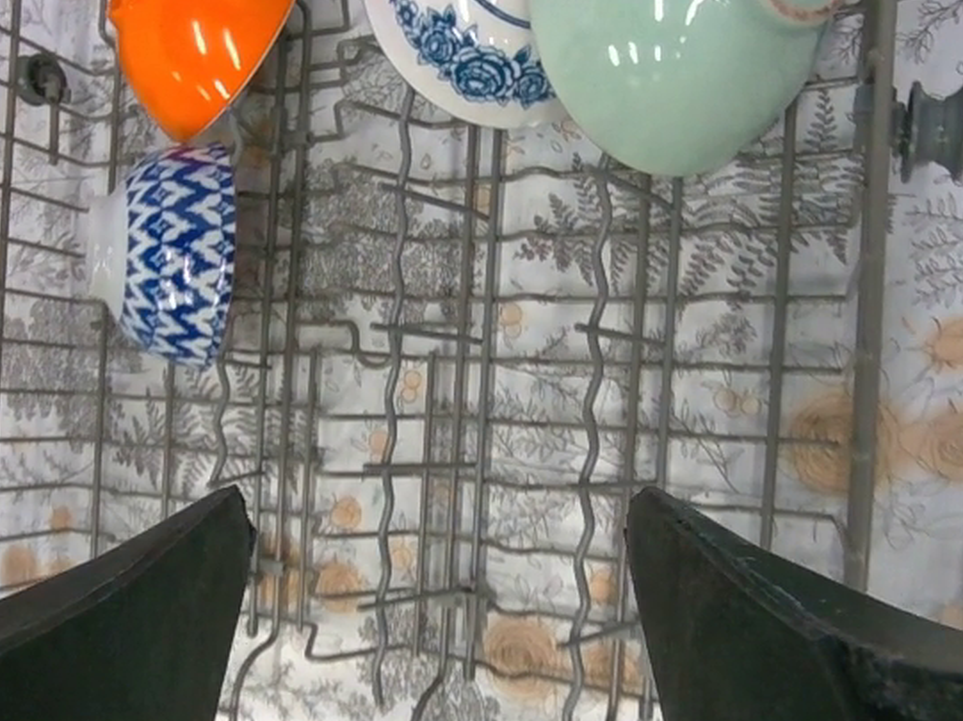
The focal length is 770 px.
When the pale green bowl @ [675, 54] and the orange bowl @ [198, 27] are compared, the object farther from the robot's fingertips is the orange bowl.
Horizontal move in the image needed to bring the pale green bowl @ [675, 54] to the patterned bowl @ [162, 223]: left.
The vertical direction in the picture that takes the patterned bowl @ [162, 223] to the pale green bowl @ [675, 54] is up.
